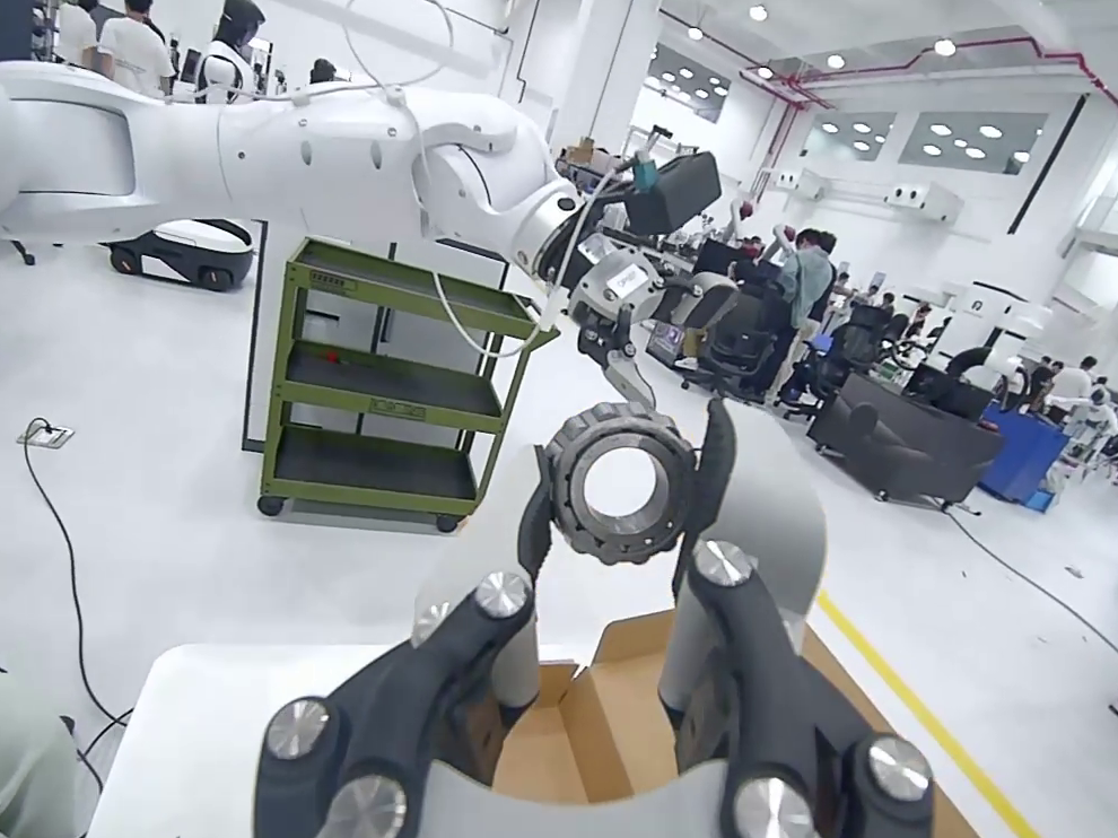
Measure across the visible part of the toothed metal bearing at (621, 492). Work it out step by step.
Physical span ≈ 3.6 cm
Edge pixels: (618, 404), (624, 563)
Apparent span = √((624 − 618)² + (563 − 404)²) = 159 px
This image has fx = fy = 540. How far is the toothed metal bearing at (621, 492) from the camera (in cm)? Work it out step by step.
Distance = focal length × physical span / apparent span = 540 × 3.6 / 159 = 12.2 cm
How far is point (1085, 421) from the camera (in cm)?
432.3
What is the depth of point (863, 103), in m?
5.779
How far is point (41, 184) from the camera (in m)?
0.331
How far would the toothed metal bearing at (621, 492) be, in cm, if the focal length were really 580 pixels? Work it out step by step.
Distance = focal length × physical span / apparent span = 580 × 3.6 / 159 = 13.1 cm
